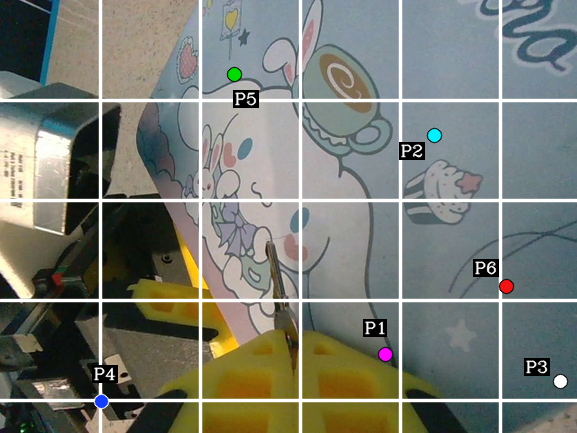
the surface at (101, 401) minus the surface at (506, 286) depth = 7.2 cm.
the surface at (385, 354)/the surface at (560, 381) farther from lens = The surface at (385, 354).
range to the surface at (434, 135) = 7.9 cm.
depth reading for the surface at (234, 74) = 12.5 cm.
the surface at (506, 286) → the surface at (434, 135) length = 3.5 cm.
